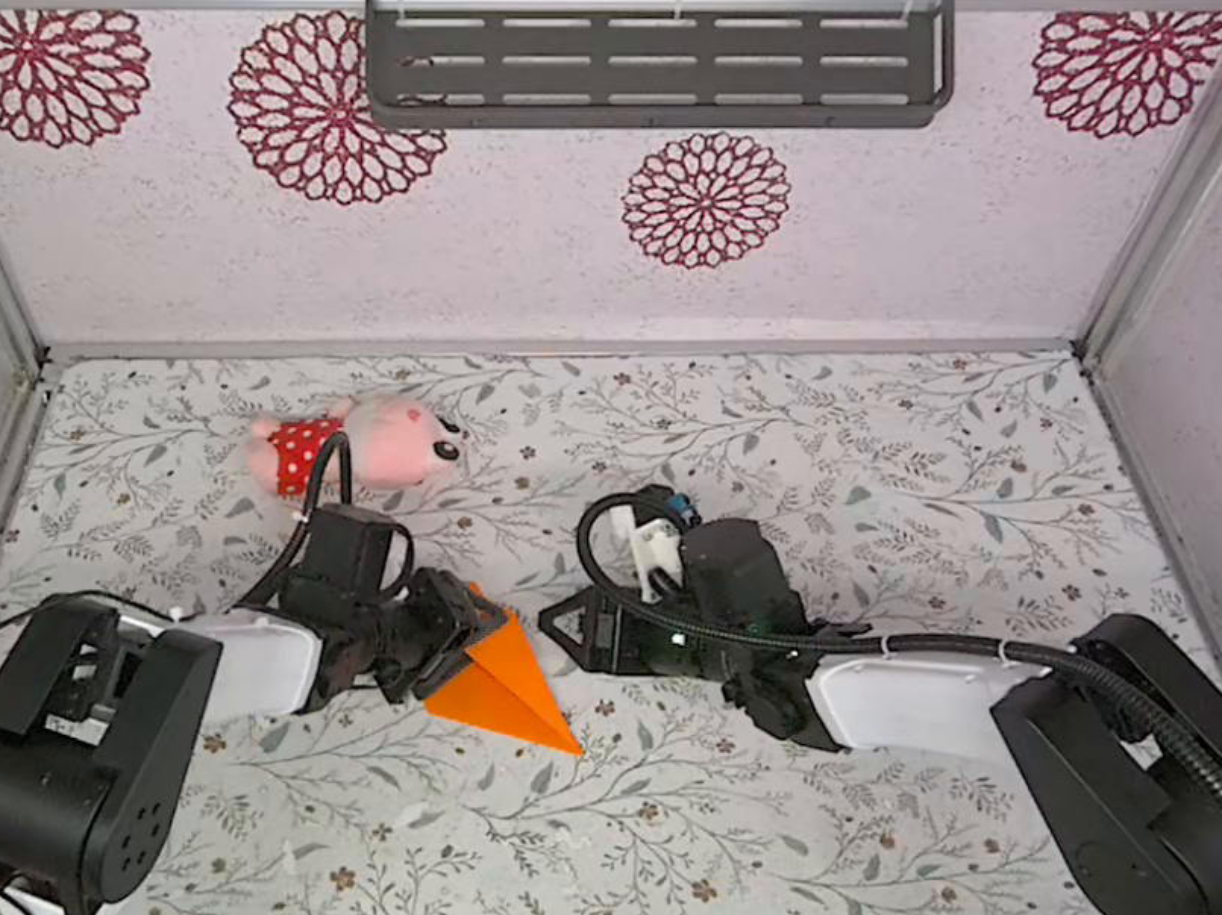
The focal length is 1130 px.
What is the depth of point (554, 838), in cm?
89.5
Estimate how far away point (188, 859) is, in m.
0.89
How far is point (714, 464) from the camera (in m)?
1.15
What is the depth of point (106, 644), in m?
0.57
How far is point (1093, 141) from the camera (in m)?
1.09
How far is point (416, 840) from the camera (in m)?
0.90
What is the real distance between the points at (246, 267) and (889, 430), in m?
0.70
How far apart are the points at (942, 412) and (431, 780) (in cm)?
66.3
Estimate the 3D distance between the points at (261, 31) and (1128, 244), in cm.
89.5
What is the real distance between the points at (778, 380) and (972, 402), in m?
0.20
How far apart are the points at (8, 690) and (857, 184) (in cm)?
92.1
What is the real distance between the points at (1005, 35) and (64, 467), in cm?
98.6
